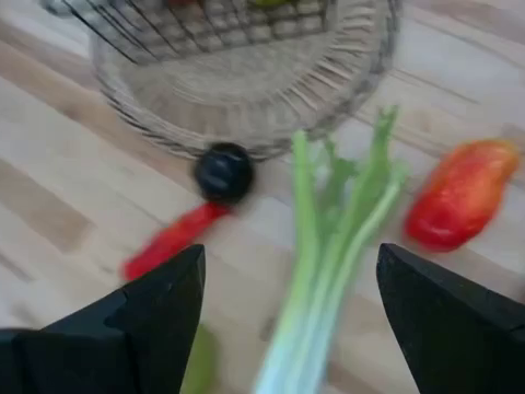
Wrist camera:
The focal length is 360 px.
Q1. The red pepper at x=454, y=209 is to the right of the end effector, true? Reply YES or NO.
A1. YES.

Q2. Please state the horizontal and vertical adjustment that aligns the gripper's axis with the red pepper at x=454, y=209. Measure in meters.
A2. right: 0.150 and down: 0.057

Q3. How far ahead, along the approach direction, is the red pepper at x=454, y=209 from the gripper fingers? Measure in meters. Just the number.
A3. 0.175

